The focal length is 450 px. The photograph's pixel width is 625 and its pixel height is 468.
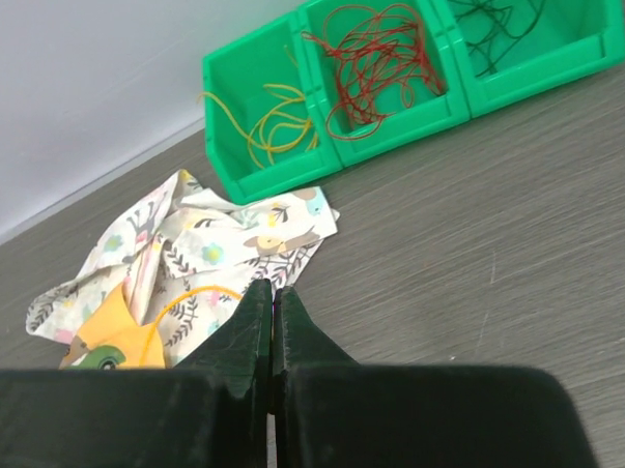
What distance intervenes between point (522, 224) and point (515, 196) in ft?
0.087

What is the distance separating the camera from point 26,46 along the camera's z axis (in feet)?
1.530

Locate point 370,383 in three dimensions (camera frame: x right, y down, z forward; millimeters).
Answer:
(4, 11, 34)

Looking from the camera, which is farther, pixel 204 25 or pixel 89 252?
pixel 89 252

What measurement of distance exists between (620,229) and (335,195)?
0.786 ft

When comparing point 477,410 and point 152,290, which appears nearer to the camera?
point 477,410

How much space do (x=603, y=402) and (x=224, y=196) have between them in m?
0.399

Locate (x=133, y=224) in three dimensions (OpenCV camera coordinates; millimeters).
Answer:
(-216, -12, 526)

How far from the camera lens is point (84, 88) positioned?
526 millimetres

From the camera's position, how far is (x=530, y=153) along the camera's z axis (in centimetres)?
40.3

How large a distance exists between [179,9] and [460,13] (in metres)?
0.298

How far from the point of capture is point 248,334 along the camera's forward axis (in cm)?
9.7

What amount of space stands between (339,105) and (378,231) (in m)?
0.124

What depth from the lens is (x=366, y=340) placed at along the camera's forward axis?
0.392 m

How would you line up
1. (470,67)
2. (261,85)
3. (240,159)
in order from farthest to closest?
(261,85)
(240,159)
(470,67)

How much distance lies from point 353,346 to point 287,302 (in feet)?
0.943

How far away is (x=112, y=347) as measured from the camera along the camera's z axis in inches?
18.02

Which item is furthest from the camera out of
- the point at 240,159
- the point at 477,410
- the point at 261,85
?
the point at 261,85

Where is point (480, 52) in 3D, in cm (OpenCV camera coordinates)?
(16.3, -17.8, 45.0)

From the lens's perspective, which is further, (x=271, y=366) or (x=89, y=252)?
(x=89, y=252)

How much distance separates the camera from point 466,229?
15.63 inches

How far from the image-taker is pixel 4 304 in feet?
1.995

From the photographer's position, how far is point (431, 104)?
0.406m
